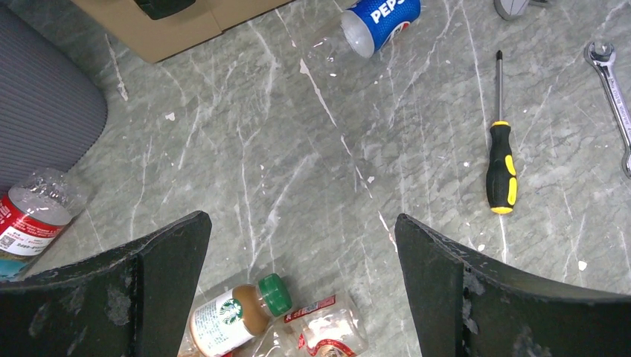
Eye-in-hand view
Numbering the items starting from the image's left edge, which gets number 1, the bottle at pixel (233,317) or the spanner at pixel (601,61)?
The bottle

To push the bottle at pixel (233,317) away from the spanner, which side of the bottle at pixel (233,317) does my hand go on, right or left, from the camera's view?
Right

